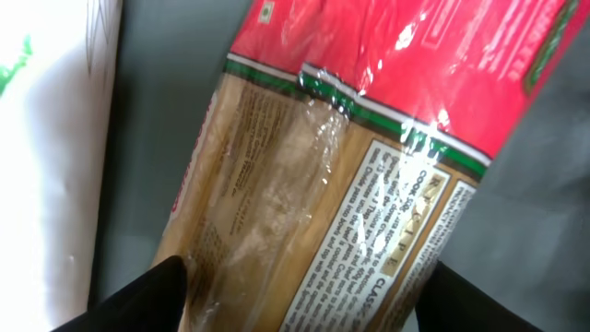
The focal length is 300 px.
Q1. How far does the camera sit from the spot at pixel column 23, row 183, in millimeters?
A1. 111mm

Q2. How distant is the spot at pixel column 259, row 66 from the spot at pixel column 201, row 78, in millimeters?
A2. 43mm

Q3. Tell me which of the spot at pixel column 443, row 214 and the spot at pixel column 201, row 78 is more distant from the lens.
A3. the spot at pixel column 201, row 78

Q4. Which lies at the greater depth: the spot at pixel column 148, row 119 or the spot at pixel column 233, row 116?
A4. the spot at pixel column 148, row 119

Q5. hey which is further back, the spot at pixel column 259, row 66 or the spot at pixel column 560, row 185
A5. the spot at pixel column 560, row 185

